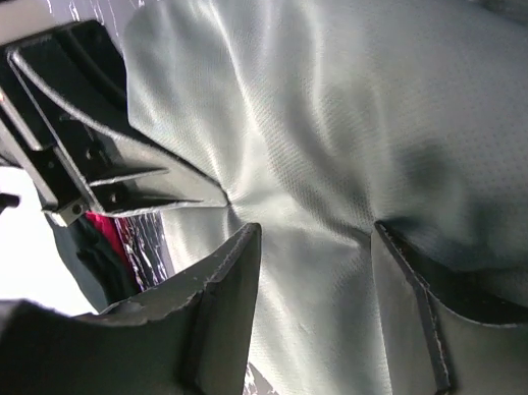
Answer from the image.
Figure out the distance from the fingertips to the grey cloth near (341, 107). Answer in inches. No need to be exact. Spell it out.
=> two inches
